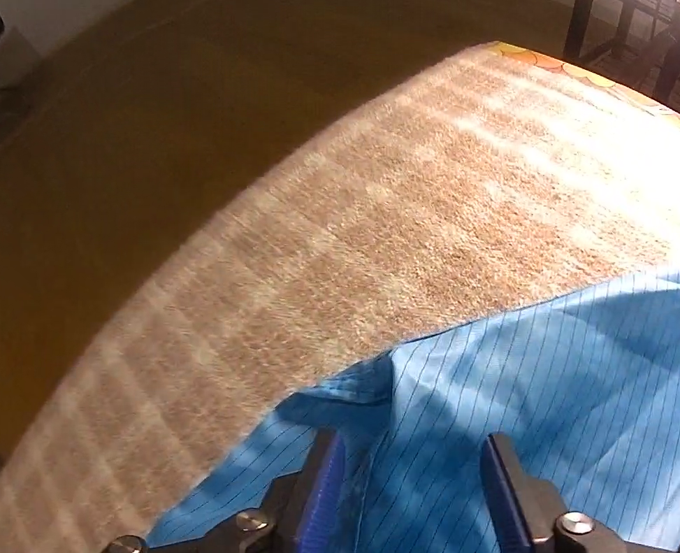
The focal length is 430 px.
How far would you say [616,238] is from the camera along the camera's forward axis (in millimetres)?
179

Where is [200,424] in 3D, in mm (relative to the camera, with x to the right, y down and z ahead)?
(-63, 62, 174)

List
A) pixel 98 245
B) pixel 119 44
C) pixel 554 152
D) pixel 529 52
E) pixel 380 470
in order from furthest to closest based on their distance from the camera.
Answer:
pixel 119 44, pixel 98 245, pixel 529 52, pixel 554 152, pixel 380 470

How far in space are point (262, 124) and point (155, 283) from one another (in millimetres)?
707

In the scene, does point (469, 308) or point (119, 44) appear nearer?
point (469, 308)

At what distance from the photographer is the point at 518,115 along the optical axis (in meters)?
0.247

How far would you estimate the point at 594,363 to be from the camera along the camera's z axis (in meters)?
0.140

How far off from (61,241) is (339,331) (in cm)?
88.1

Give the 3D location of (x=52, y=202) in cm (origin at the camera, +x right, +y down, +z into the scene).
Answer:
(-72.3, -20.2, 88.4)

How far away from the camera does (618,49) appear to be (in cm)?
75.2

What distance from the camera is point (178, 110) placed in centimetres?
95.5

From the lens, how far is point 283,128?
2.745 ft

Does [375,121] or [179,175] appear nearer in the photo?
[375,121]

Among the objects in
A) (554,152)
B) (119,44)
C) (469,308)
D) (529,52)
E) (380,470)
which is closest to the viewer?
(380,470)

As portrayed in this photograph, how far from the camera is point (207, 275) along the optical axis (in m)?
0.220

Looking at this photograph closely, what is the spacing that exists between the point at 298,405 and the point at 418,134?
0.173 meters

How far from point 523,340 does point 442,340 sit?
3.0 cm

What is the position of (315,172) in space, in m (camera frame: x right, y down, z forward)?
(-0.015, -0.061, 0.246)

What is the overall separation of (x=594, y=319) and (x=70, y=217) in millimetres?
1005

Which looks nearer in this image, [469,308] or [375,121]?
[469,308]

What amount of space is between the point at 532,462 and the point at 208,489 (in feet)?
0.418

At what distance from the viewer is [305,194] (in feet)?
0.777

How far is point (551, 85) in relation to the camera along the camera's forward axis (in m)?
0.264
